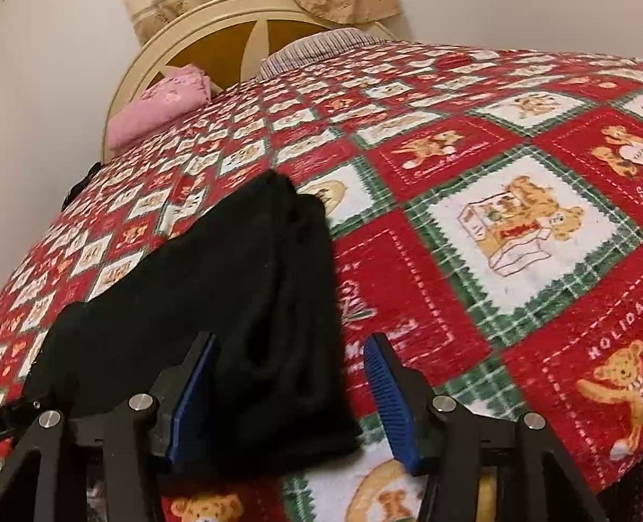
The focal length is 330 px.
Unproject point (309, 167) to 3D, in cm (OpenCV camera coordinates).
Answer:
(-1.0, -8.5, 28.8)

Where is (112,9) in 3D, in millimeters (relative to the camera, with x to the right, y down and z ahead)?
(-1202, -1508, 1201)

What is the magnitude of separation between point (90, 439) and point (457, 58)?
0.815m

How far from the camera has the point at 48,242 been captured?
651mm

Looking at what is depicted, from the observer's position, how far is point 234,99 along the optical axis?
1.151 metres

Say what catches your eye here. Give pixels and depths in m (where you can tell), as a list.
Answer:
- cream headboard (202, 26): 1.368 m
- pants (244, 312)

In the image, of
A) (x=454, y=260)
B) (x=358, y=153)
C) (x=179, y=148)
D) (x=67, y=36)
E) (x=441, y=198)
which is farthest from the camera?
(x=67, y=36)

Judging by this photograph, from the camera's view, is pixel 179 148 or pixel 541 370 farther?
pixel 179 148

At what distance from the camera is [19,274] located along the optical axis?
56.7 cm

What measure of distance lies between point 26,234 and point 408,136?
2178 millimetres

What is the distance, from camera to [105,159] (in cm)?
170.6

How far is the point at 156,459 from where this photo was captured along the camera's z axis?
0.191ft

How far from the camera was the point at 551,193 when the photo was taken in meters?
0.129

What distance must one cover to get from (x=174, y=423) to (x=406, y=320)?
9.5cm

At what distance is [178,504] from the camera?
11.6 centimetres

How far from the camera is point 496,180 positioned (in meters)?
0.153

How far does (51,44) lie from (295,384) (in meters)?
2.477
